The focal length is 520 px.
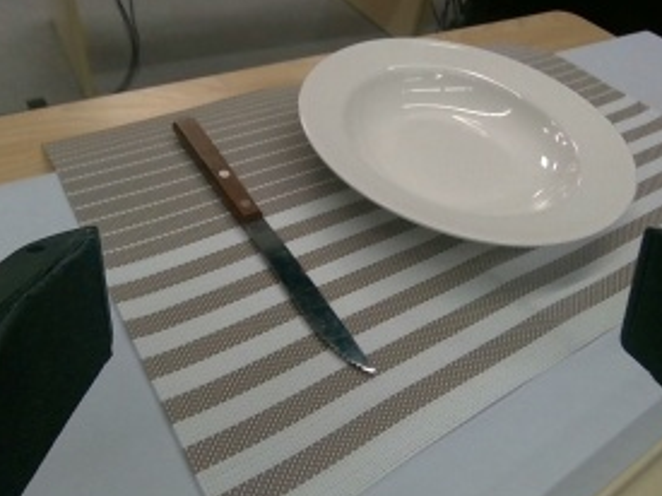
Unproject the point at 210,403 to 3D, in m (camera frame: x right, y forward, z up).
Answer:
(-0.051, 0.222, -0.066)

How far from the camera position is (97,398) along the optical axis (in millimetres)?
215

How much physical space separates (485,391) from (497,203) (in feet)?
0.416

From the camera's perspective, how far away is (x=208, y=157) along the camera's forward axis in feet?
1.035

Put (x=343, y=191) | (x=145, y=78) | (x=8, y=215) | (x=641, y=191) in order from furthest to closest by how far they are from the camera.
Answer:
(x=145, y=78), (x=641, y=191), (x=343, y=191), (x=8, y=215)

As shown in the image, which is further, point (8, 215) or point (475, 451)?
point (8, 215)

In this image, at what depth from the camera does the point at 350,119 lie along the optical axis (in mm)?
342

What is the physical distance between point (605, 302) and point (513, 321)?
0.060m

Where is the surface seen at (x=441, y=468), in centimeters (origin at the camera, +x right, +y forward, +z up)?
(4.5, 21.9, -9.1)

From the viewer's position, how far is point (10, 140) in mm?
340

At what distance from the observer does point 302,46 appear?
1.900 metres

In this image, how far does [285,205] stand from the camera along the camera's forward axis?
310 millimetres

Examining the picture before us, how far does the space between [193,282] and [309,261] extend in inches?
2.45

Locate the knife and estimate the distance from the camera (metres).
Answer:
(268,246), 0.282 metres

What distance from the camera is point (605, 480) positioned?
22.4 centimetres

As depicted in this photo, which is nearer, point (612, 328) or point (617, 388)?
point (617, 388)

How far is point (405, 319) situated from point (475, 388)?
4.6 cm

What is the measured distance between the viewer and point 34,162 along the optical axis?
0.327 meters
